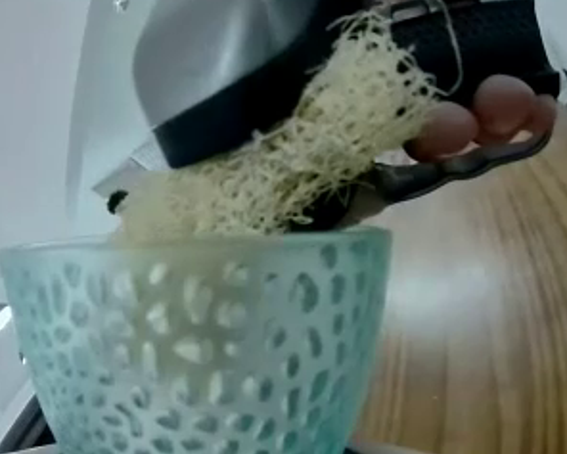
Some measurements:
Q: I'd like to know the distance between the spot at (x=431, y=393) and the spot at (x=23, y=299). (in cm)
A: about 29.6 cm
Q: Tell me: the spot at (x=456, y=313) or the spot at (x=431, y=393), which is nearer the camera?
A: the spot at (x=431, y=393)
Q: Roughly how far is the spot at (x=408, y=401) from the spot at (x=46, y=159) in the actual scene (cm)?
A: about 296.6 cm
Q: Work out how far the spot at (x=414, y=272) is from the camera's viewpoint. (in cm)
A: about 37.8 cm
